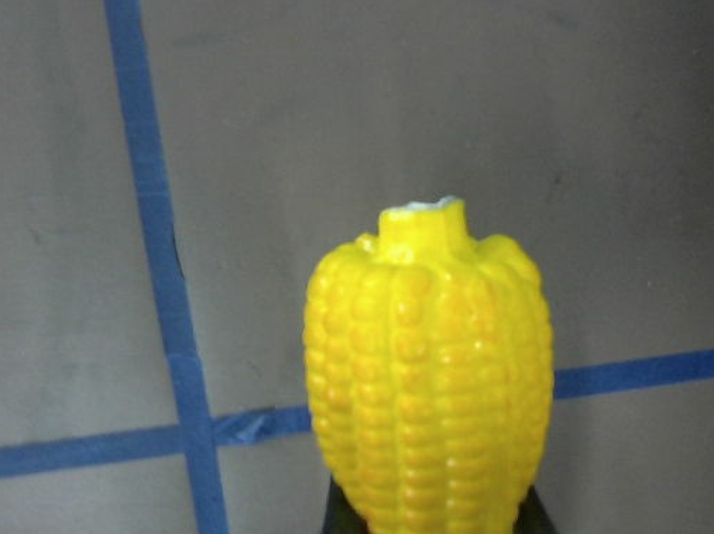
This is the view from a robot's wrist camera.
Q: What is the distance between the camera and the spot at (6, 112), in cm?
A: 19.5 cm.
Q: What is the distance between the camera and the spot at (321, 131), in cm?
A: 20.0 cm.
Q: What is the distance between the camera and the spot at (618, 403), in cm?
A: 21.5 cm.
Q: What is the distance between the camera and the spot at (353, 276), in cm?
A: 12.4 cm.
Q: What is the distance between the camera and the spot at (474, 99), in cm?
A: 20.0 cm.
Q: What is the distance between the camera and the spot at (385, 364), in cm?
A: 11.8 cm.
